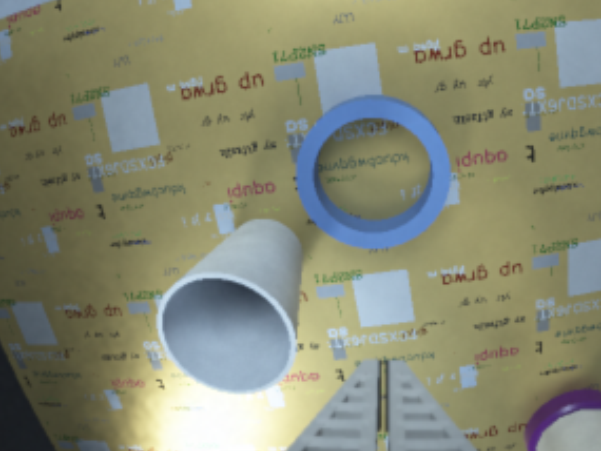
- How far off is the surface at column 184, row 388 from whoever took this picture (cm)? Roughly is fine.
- ~45 centimeters.
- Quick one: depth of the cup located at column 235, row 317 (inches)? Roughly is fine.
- ~14 inches.
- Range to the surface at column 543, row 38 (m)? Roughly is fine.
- ~0.31 meters.
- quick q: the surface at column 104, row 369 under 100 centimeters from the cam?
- Yes.
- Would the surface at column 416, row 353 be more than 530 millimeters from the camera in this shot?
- No.
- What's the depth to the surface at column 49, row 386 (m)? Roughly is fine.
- ~0.48 meters.
